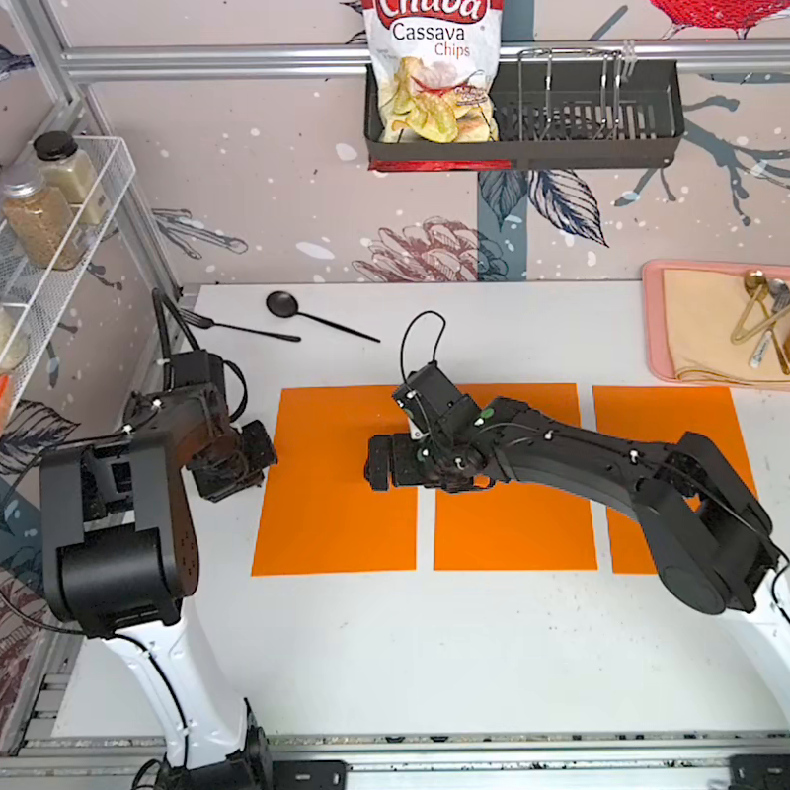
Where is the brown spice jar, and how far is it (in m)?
(37, 216), 0.763 m
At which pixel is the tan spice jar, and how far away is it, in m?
(65, 165), 0.815 m
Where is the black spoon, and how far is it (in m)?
(281, 303), 1.187 m
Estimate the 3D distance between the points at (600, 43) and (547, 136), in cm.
15.9
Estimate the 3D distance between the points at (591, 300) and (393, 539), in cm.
53.1
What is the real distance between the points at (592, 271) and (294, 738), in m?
0.837
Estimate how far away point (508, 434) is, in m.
0.715
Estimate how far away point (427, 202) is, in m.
1.195
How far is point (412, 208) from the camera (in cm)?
117.8
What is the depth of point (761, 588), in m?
0.605
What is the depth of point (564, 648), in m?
0.851
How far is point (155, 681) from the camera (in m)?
0.567
